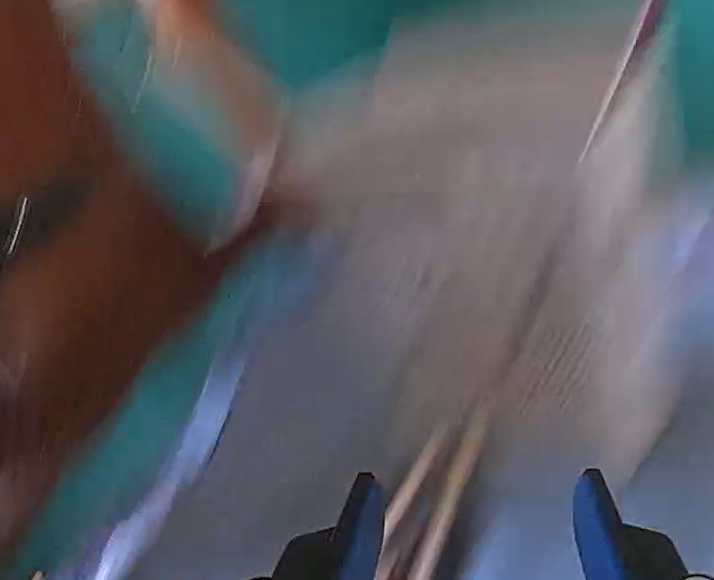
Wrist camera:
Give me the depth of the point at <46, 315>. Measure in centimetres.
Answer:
The distance between the lens and the point at <46, 315> is 26 cm.
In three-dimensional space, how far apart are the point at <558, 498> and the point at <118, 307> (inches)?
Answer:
The 3D distance between the point at <558, 498> and the point at <118, 307> comes to 9 in.
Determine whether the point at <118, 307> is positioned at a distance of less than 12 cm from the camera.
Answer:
no
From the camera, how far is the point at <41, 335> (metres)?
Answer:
Relative to the camera, the point at <41, 335> sits at a depth of 0.26 m.
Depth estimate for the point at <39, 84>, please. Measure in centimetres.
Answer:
The point at <39, 84> lies at roughly 26 cm from the camera.
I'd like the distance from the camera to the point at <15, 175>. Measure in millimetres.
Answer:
The point at <15, 175> lies at roughly 251 mm from the camera.
